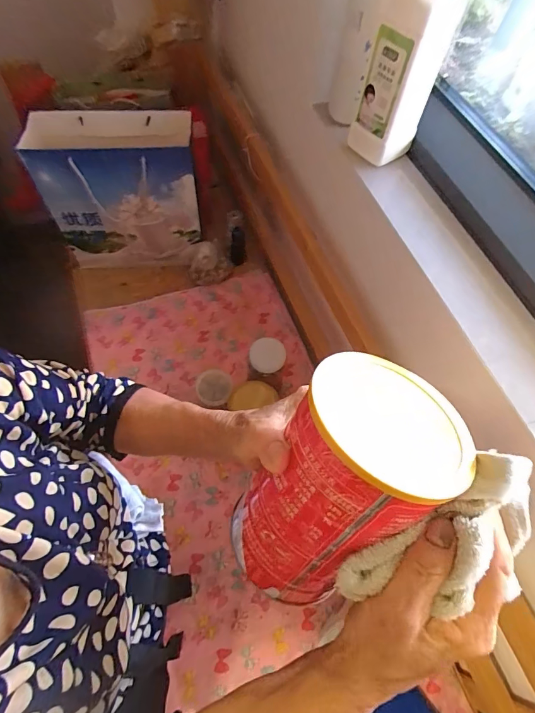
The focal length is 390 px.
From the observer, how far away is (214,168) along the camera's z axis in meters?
1.188

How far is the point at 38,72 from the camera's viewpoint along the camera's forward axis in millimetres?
972

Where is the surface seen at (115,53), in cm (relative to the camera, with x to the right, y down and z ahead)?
(-38.2, -76.1, 97.6)

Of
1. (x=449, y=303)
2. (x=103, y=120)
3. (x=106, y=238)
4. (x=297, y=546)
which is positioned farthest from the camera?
(x=106, y=238)

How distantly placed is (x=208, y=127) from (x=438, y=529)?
1.181 m

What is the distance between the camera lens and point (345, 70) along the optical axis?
2.030 ft

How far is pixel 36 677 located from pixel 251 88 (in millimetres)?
1815

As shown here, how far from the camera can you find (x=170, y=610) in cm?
68.6

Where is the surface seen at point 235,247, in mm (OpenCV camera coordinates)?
(-86, -295, 1045)

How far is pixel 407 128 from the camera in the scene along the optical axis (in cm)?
57.6

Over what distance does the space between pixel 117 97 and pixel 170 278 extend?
0.473 metres

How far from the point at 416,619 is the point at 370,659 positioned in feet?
0.129

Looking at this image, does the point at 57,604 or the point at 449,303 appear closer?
the point at 57,604

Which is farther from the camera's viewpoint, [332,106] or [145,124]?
[145,124]

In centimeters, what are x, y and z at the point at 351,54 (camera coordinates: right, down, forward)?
(12.7, -46.0, 59.1)

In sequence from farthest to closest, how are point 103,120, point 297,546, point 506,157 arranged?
point 103,120 → point 506,157 → point 297,546

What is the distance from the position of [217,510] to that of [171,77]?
1070 millimetres

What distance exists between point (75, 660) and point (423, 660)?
8.51 inches

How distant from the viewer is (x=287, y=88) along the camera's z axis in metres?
1.494

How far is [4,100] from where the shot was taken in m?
1.011

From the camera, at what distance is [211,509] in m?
0.768

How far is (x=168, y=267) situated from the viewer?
3.460ft

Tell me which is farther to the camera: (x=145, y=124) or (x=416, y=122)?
(x=145, y=124)
